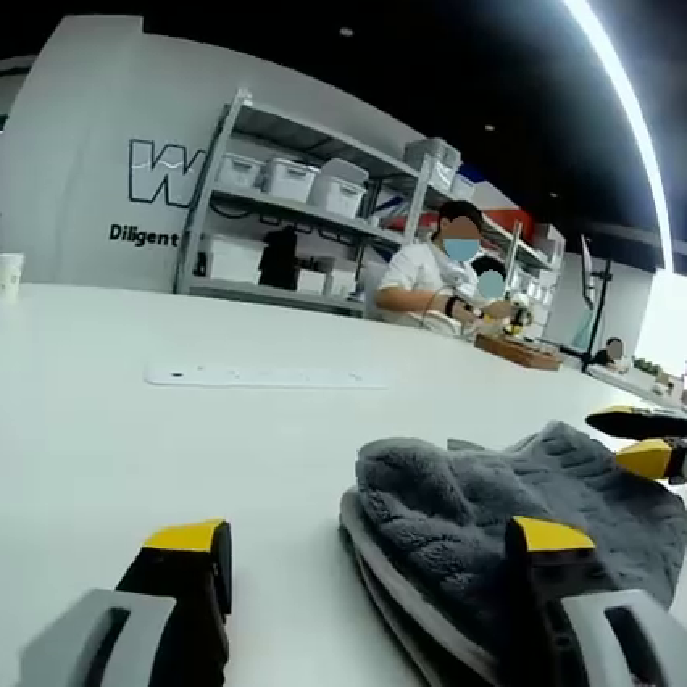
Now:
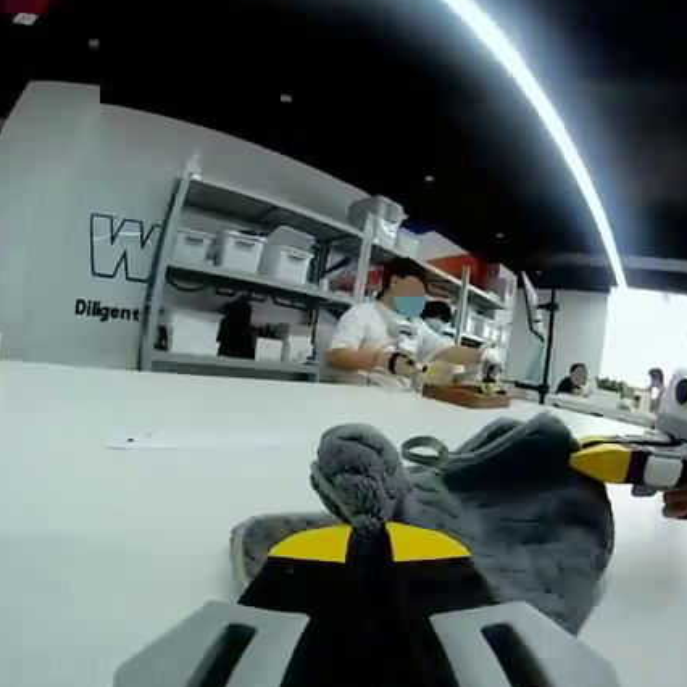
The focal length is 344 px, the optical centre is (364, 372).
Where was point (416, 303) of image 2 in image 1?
[469, 249]
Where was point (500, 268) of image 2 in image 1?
[550, 228]
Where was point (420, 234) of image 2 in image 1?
[475, 182]
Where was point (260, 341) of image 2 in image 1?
[303, 272]
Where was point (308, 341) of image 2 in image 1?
[353, 276]
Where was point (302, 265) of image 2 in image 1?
[354, 199]
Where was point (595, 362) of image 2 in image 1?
[633, 339]
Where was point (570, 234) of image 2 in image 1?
[624, 206]
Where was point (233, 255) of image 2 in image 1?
[282, 183]
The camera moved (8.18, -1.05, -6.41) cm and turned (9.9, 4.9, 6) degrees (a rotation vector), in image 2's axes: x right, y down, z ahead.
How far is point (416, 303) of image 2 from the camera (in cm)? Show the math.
In image 1: (469, 249)
Lens distortion: too large to triangulate
Depth by eye: about 172.1 cm
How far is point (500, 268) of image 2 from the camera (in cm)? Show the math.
In image 1: (550, 228)
Lens distortion: too large to triangulate
Depth by eye: about 500.1 cm
